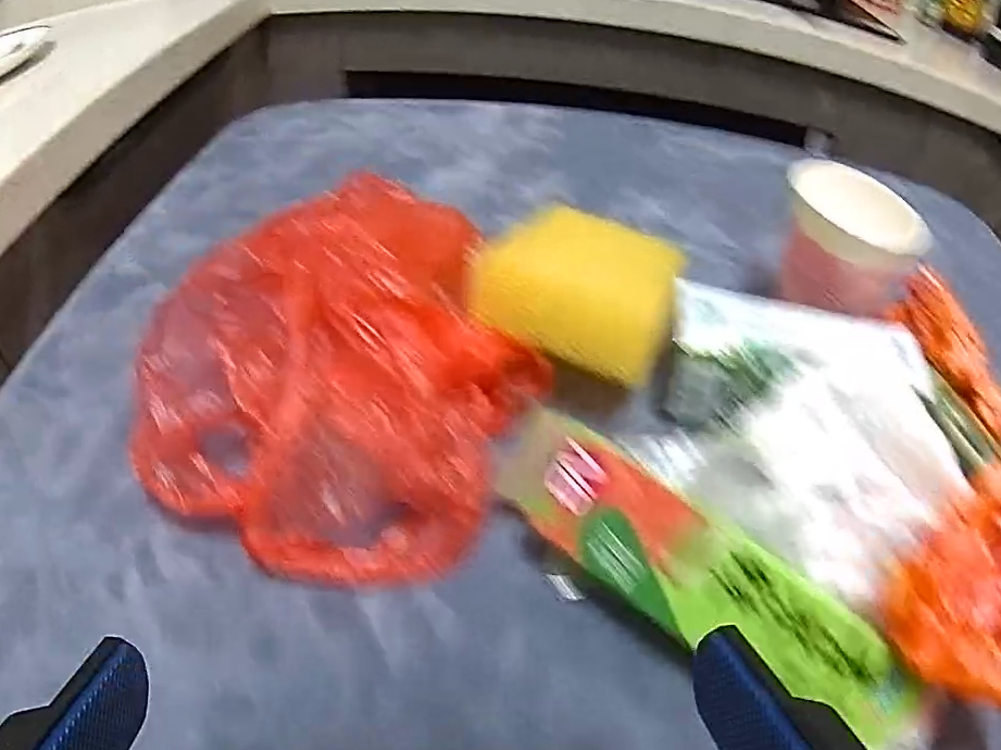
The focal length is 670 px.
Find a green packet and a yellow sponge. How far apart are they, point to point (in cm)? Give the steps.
Green packet: at (687, 570), depth ≈ 19.5 cm
Yellow sponge: at (573, 285), depth ≈ 25.5 cm
Gap in the image plane ≈ 10.4 cm
Depth gap = 25.5 − 19.5 = 6.0 cm
Total distance = √(gap in the image plane² + depth gap²) = √(10.4² + 6.0²) = 12.0 cm
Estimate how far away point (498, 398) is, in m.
0.265
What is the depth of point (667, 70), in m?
0.617
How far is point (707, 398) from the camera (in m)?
0.260
